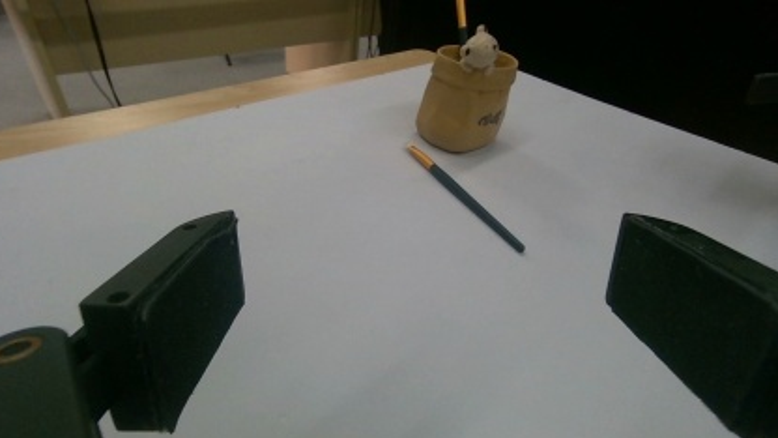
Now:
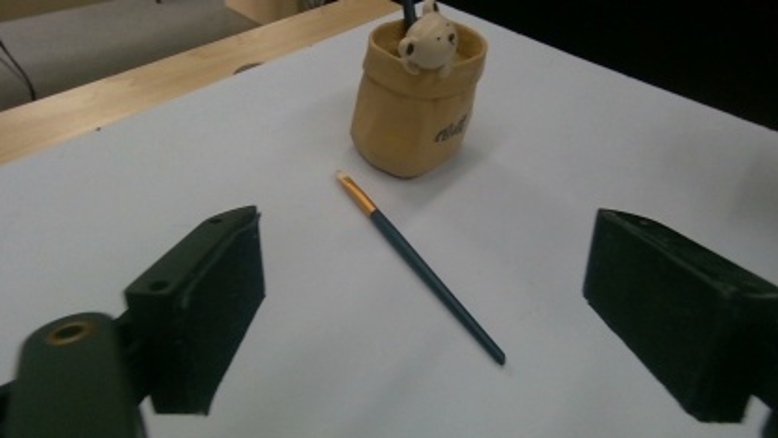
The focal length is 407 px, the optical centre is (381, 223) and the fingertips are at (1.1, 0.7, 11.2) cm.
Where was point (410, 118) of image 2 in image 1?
[462, 104]
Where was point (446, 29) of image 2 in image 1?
[491, 41]
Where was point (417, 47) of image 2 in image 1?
[472, 51]
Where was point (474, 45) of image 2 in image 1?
[508, 61]
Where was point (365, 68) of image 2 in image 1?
[433, 71]
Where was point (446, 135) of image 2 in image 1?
[486, 121]
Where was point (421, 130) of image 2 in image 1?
[469, 113]
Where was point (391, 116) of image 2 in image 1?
[449, 103]
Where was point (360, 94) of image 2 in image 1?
[426, 90]
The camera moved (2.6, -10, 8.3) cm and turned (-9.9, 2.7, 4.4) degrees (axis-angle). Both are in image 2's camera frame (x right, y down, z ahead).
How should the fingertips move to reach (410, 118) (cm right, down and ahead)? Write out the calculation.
In image 1: (462, 104)
Lens distortion: small
With the camera's turn undone = (462, 104) rotated by (9.9, -2.7, -4.4) degrees = (434, 18)
Disparity in y = 18 − 118 = -100 px
Pixels from centre = 18 − 223 = -205 px
Depth = (focal length × move down − pixels from centre × move ahead) ÷ disparity = (407 × (-10) − (-205) × 8.3) ÷ (-100) = (-4070 − (-1701.5)) ÷ (-100) = -2368.5 ÷ (-100) = 23.7 cm
Right of the camera = (x − centre x) × depth ÷ focal length = (410 − 381) × 23.7 ÷ 407 = 1.7 cm
Down from the camera = (y − centre y) × depth ÷ focal length = (118 − 223) × 23.7 ÷ 407 = -6.1 cm
From the fingertips = (right, down, depth) − fingertips = (1.7, -6.1, 23.7) − (1.1, 0.7, 11.2) = (0.6, -6.8, 12.5) cm
Between the fingers? no
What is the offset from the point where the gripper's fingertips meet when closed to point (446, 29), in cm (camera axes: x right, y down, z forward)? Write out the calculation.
In image 1: (491, 41)
Lens distortion: small
With the camera's turn undone = (491, 41) rotated by (9.9, -2.7, -4.4) degrees = (462, -57)
Disparity in y = -57 − 29 = -86 px
Pixels from centre = -57 − 223 = -280 px
Depth = (focal length × move down − pixels from centre × move ahead) ÷ disparity = (407 × (-10) − (-280) × 8.3) ÷ (-86) = (-4070 − (-2324)) ÷ (-86) = -1746 ÷ (-86) = 20.3 cm
Right of the camera = (x − centre x) × depth ÷ focal length = (446 − 381) × 20.3 ÷ 407 = 3.2 cm
Down from the camera = (y − centre y) × depth ÷ focal length = (29 − 223) × 20.3 ÷ 407 = -9.7 cm
From the fingertips = (right, down, depth) − fingertips = (3.2, -9.7, 20.3) − (1.1, 0.7, 11.2) = (2.1, -10.4, 9.1) cm
Between the fingers? no
